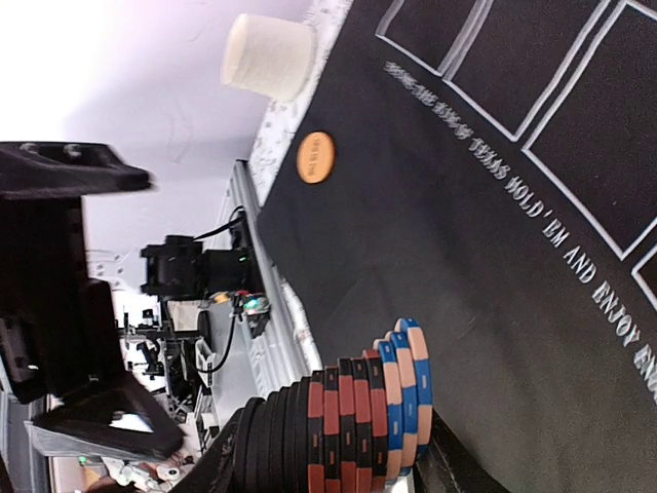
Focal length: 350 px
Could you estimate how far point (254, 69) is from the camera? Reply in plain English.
Measured from the camera, point (254, 69) is 0.343 metres away.
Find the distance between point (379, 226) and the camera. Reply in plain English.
From the look of it, point (379, 226) is 0.248 metres from the camera.
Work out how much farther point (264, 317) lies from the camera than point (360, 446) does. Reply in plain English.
How much farther point (264, 317) is than point (360, 446) from the camera: 0.376 metres.
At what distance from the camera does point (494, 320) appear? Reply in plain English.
The depth of point (494, 320) is 0.163 metres.
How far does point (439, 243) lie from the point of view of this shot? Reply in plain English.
From the look of it, point (439, 243) is 0.198 metres from the camera.
